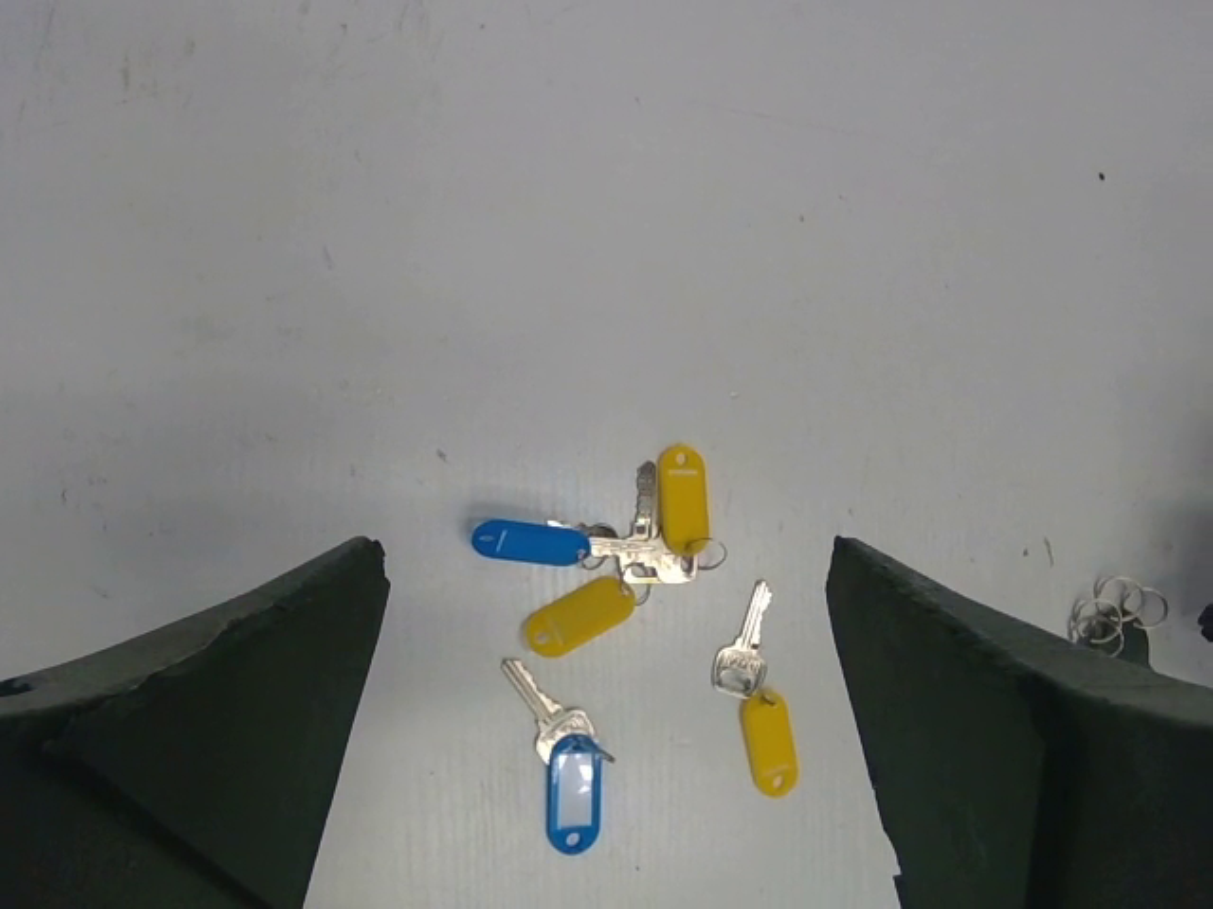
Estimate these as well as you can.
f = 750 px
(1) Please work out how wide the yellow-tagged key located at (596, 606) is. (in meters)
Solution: About 0.020 meters across.
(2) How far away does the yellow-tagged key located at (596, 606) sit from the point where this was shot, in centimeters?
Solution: That's 30.8 centimeters.
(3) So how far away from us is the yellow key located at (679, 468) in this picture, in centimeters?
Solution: The camera is 32.9 centimeters from the yellow key located at (679, 468).
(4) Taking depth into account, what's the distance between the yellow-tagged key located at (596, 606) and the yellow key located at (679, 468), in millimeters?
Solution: Just about 71 millimeters.
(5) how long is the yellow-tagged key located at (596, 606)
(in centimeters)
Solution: It comes to about 4.8 centimeters.
